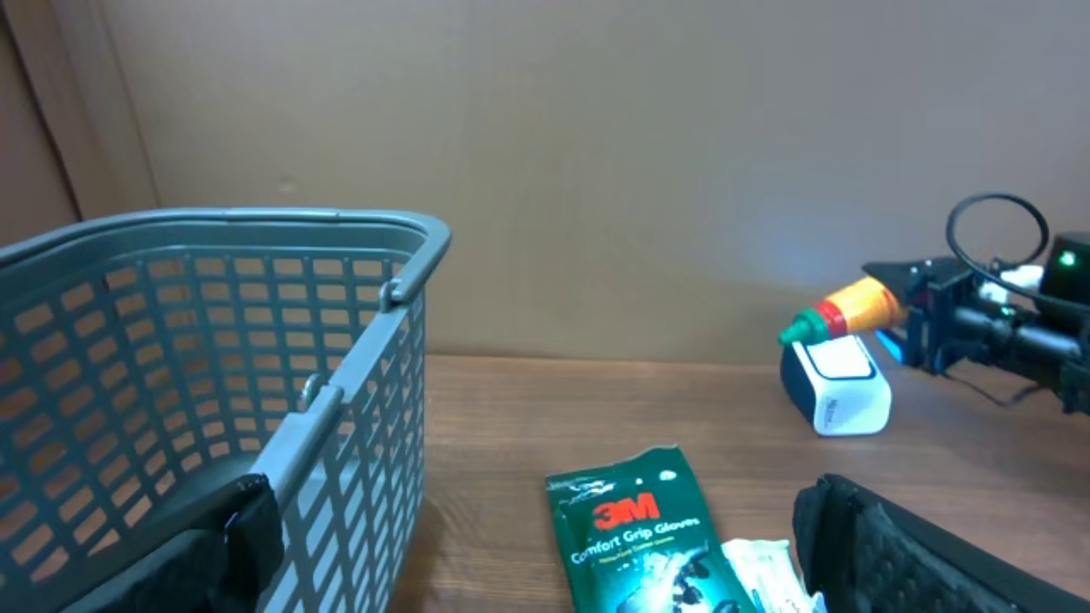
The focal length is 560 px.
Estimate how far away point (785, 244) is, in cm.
70.0
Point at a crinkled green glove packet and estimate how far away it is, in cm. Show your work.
Location: (641, 554)
Endpoints: (565, 565), (712, 528)
Apparent size = √((712 − 565)² + (565 − 528)²) = 152 px
Actual size ≈ 12.6 cm
Depth = focal length × actual size / apparent size = 560 × 12.6 / 152 = 46.4 cm
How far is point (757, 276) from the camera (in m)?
0.722
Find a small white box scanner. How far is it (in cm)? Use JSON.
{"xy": [835, 382], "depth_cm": 61.9}
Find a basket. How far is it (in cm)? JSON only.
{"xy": [213, 326], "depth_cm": 49.8}
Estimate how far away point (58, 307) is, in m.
0.399
